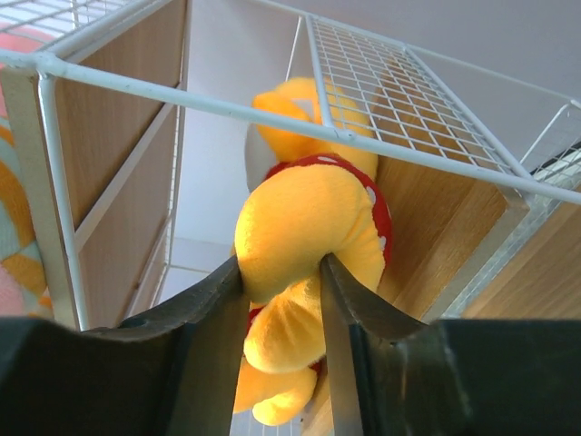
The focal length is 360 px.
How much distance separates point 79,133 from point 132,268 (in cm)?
14.7

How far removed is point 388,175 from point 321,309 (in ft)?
0.361

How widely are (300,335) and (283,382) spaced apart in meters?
0.126

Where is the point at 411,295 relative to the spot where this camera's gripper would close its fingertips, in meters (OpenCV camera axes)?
(0.061, 0.020, 0.023)

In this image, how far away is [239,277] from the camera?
4.84 inches

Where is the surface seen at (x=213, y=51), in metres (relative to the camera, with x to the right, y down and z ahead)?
(-0.073, -0.145, 0.312)

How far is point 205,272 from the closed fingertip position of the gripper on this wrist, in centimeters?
53.8

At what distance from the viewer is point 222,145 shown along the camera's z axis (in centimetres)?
43.6

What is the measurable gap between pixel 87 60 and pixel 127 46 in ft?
0.129

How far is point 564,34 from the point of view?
0.265 meters

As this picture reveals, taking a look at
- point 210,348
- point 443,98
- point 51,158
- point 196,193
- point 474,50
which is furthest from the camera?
point 196,193

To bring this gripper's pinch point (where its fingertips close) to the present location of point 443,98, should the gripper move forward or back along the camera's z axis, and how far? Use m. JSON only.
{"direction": "forward", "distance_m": 0.040}

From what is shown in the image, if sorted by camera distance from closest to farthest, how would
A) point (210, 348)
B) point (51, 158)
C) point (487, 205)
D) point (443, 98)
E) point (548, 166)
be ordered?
point (210, 348), point (51, 158), point (487, 205), point (443, 98), point (548, 166)

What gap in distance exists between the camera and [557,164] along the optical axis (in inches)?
15.64

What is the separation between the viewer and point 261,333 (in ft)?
0.497

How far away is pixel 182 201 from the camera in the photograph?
56.0 centimetres

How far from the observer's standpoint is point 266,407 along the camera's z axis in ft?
0.929

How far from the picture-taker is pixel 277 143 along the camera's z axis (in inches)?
7.25

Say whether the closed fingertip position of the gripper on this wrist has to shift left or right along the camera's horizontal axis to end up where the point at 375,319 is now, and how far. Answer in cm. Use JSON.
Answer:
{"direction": "right", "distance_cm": 2.3}

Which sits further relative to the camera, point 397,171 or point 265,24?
point 265,24

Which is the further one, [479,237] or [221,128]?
[221,128]

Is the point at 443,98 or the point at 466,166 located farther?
the point at 443,98

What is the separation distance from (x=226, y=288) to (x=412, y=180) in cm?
12.4

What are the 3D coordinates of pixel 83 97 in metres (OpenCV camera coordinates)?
(-0.073, -0.040, 0.120)

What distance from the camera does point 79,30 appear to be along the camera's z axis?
0.112 metres

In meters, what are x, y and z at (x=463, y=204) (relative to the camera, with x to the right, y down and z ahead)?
(0.067, -0.004, 0.143)

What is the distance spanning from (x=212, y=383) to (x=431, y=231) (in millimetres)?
116
